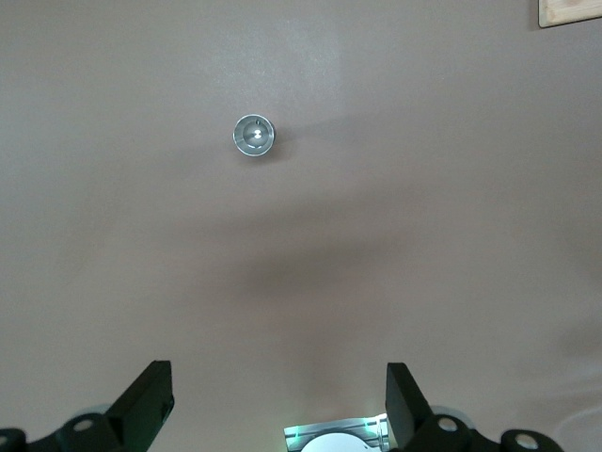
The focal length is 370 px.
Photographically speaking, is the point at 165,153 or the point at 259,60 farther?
the point at 165,153

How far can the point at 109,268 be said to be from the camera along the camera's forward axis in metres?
0.594

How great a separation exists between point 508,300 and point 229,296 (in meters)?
0.480

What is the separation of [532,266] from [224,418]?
2.029ft

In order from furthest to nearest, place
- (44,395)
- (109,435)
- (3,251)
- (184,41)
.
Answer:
1. (44,395)
2. (3,251)
3. (184,41)
4. (109,435)

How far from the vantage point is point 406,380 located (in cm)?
13.0

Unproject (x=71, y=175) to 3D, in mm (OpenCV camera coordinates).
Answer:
(-355, -82, 550)

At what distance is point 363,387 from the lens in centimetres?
67.3

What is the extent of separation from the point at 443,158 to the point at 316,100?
0.212m

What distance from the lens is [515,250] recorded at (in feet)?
1.973

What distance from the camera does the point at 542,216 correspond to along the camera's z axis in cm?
58.5

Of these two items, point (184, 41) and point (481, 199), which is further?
point (481, 199)

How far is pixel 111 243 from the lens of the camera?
1.910 feet

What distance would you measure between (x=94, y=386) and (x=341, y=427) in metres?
0.468

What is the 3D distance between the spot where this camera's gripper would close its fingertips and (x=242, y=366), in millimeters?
533

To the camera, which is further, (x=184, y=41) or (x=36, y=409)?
(x=36, y=409)

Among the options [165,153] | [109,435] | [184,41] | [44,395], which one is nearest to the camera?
[109,435]

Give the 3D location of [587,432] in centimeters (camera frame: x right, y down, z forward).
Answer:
(55.6, 39.8, 71.3)

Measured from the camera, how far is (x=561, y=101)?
53.4 centimetres

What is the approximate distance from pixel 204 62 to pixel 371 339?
0.518 meters

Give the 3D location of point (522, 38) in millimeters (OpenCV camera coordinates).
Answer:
(308, -270, 509)

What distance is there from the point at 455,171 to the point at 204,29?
0.420m

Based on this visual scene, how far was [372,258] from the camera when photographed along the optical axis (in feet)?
1.969

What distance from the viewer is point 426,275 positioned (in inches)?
24.04

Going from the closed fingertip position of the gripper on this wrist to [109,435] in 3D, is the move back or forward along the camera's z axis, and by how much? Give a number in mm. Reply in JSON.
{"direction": "back", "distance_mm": 65}

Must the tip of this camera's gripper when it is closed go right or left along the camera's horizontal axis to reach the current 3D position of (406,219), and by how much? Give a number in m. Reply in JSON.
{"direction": "right", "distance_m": 0.174}

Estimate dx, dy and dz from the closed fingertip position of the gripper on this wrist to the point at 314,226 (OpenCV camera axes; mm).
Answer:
(27, -68, 418)
